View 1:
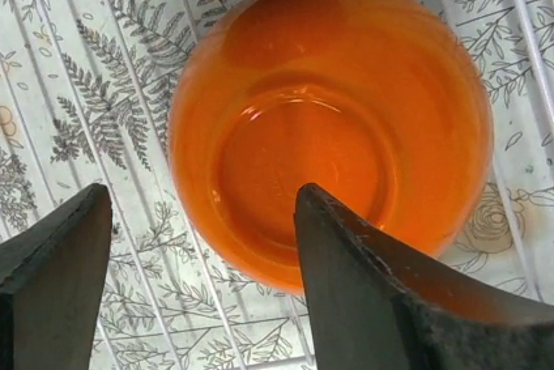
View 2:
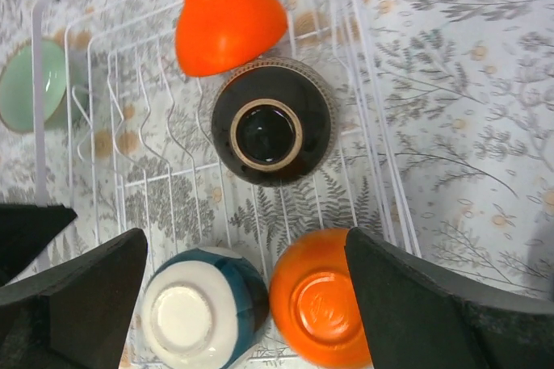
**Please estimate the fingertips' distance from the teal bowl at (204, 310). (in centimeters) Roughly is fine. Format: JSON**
{"answer_cm": 15}

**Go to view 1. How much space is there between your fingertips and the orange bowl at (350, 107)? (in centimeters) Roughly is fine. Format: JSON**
{"answer_cm": 5}

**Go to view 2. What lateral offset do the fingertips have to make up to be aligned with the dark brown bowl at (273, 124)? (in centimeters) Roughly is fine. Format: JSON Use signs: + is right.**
{"right_cm": 2}

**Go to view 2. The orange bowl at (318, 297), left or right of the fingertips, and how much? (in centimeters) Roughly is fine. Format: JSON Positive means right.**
{"right_cm": 5}

